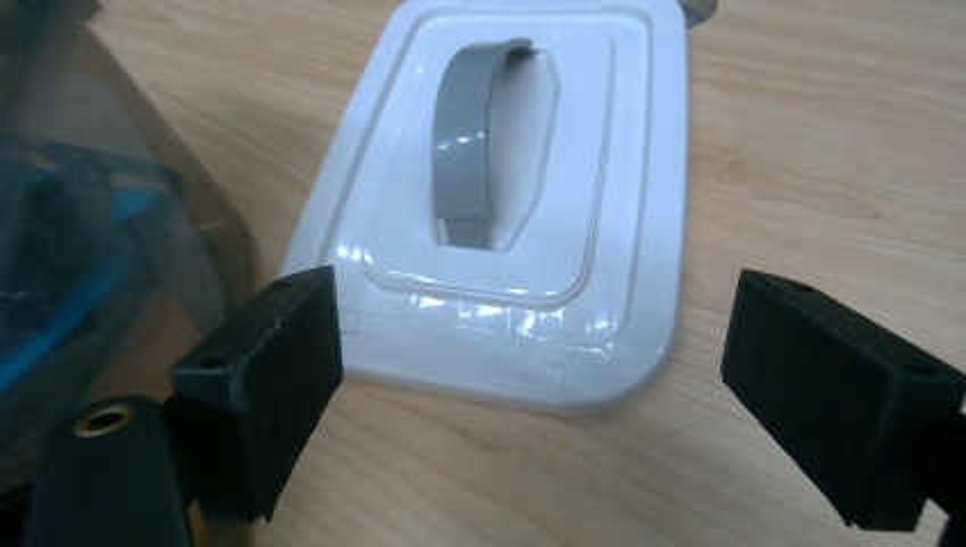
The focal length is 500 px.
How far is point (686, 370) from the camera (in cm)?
18.5
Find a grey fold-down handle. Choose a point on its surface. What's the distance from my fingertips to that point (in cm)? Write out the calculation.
Where the fingertips would meet: at (521, 302), depth ≈ 11.2 cm
Grey fold-down handle: at (463, 151), depth ≈ 19.6 cm
Ahead = object depth − fingertip depth = 19.6 − 11.2 = 8.4 cm
Right of the fingertips ≈ -1.6 cm
Down from the fingertips ≈ -5.5 cm
Total distance = √(ahead² + right² + down²) = √(8.4² + (-1.6)² + (-5.5)²) = 10.2 cm
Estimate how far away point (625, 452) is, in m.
0.17
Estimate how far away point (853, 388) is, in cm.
6.9
